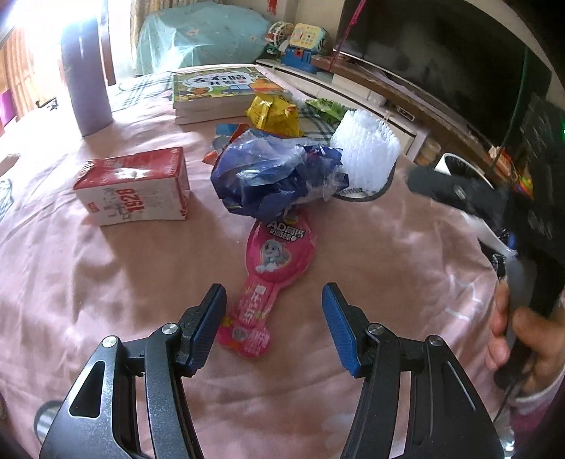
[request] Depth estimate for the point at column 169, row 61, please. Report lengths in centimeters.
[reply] approximately 103.7 cm
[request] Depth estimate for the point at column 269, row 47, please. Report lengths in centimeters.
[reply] approximately 114.5 cm
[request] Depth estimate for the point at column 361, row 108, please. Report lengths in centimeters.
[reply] approximately 93.7 cm
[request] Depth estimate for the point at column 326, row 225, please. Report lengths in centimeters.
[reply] approximately 16.9 cm
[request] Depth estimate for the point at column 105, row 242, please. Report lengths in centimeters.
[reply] approximately 13.2 cm
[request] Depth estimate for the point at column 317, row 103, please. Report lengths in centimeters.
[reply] approximately 24.7 cm
